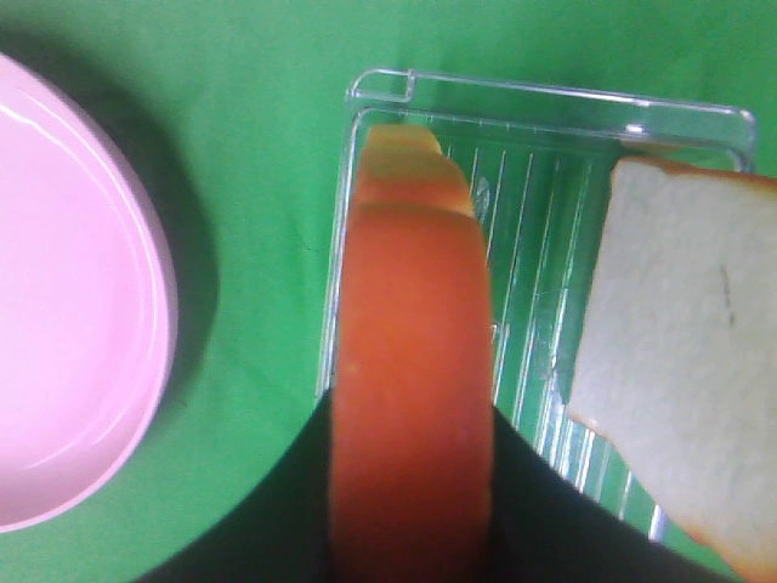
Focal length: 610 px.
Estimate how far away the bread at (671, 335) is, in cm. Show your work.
Real span: about 11.6 cm
Endpoints: (671, 164), (671, 518)
Span in pixels = 518 - 164 = 354 px
Distance from the camera = focal length * real span / span in pixels = 610 * 11.6 / 354 = 20.0 cm
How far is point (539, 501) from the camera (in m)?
0.077
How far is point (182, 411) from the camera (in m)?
0.282
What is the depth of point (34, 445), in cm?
28.0
